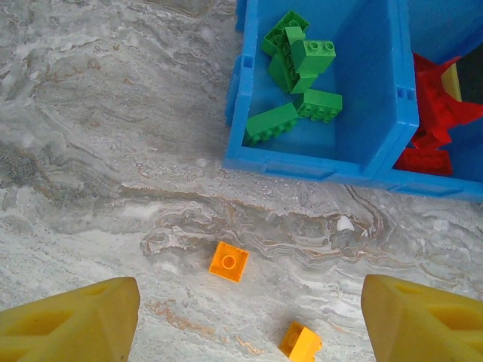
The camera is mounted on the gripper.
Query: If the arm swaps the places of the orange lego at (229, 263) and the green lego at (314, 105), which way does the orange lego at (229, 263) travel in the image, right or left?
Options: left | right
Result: right
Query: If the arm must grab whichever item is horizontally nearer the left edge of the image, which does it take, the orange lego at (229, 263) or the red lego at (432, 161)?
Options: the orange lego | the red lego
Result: the orange lego
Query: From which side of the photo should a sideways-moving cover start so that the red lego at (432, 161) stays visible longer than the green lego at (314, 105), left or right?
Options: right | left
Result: left
